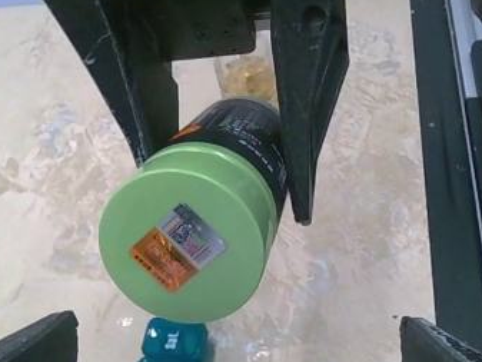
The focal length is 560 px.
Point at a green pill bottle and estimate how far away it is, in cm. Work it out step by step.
Pixel: (190, 226)
Edges: (154, 156), (266, 267)
Span in pixels = sqrt((266 - 154)^2 + (267 - 156)^2) = 158 px
Actual span ≈ 4.5 cm
Depth = focal length * actual span / span in pixels = 560 * 4.5 / 158 = 15.9 cm
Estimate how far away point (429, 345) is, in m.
0.125
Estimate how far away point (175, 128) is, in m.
0.238
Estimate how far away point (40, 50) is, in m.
0.624
